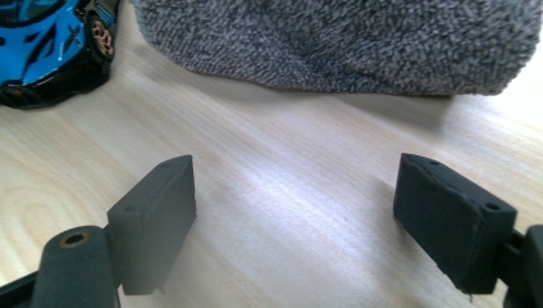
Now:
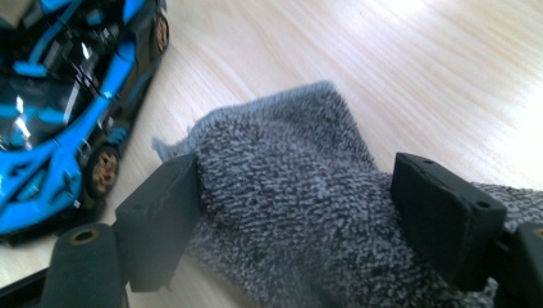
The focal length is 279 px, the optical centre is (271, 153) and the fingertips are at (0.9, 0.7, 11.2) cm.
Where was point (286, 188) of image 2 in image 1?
out of view
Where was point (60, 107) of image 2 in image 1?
out of view
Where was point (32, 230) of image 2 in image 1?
[57, 81]
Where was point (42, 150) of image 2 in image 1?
[46, 23]
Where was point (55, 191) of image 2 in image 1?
[65, 42]
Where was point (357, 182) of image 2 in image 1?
out of view
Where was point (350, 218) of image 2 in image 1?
out of view
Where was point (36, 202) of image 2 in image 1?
[52, 55]
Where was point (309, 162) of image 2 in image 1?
out of view
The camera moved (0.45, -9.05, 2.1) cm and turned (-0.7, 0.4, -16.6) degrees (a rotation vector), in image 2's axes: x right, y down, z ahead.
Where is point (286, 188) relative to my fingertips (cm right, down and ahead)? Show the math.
Match in image 1: out of view, so can't triangulate
Estimated depth ≈ 9.1 cm
Right of the camera = (x − centre x) × depth / focal length = (286 − 271) × 9.1 / 279 = 0.5 cm
Down from the camera = (y − centre y) × depth / focal length = (188 − 153) × 9.1 / 279 = 1.1 cm
Offset = (right, down, depth) − fingertips = (0.5, 1.1, 9.1) − (0.9, 0.7, 11.2) = (-0.4, 0.4, -2.1) cm
Is that point where the fingertips would close? yes
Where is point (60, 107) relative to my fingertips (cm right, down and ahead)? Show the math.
Match in image 1: out of view, so can't triangulate
Estimated depth ≈ 11.4 cm
Right of the camera = (x − centre x) × depth / focal length = (60 − 271) × 11.4 / 279 = -8.6 cm
Down from the camera = (y − centre y) × depth / focal length = (107 − 153) × 11.4 / 279 = -1.9 cm
Offset = (right, down, depth) − fingertips = (-8.6, -1.9, 11.4) − (0.9, 0.7, 11.2) = (-9.5, -2.6, 0.2) cm
Is that point where the fingertips would close? no
